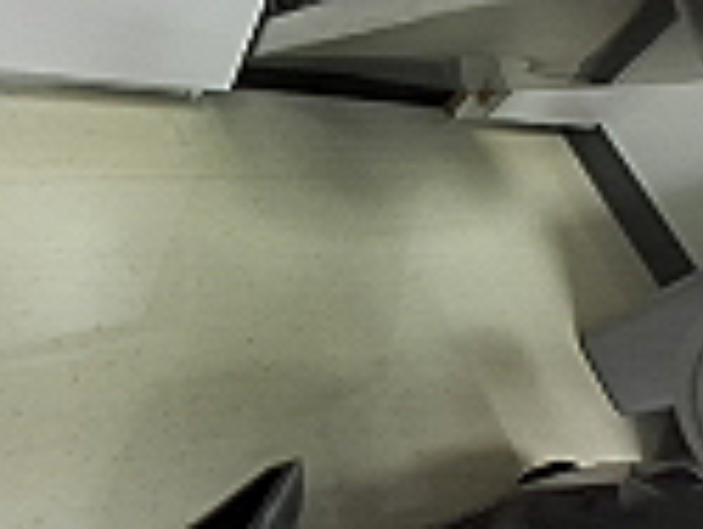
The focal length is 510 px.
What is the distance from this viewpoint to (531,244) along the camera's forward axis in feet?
3.904

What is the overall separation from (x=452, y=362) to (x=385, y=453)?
0.718 feet

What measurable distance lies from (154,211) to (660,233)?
3.983 feet

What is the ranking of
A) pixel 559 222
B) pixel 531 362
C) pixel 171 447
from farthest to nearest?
pixel 559 222 → pixel 531 362 → pixel 171 447

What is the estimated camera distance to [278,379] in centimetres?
73.5

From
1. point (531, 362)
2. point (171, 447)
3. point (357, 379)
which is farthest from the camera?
point (531, 362)

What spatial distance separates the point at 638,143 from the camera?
1.301 meters

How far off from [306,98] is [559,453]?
843 mm

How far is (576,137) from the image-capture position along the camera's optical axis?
1505mm

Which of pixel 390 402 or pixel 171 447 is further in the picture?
pixel 390 402

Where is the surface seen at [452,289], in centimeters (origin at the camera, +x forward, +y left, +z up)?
(98.7, -19.7, -4.9)

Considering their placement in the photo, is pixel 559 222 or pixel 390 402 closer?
pixel 390 402

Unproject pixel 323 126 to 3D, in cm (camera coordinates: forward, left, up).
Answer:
(104.3, 5.6, 28.0)

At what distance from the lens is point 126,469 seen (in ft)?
1.965

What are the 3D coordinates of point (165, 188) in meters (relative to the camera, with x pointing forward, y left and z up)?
(0.800, 0.285, 0.117)

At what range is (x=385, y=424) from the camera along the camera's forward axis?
77.4 centimetres

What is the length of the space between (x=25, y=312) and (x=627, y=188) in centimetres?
139.0

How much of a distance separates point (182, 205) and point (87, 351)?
0.858 feet

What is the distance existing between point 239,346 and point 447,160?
0.707m

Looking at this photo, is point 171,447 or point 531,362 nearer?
point 171,447

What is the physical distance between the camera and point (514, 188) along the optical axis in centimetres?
128.4

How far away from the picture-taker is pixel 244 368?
2.366 ft

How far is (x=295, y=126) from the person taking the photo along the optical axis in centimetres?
100.4
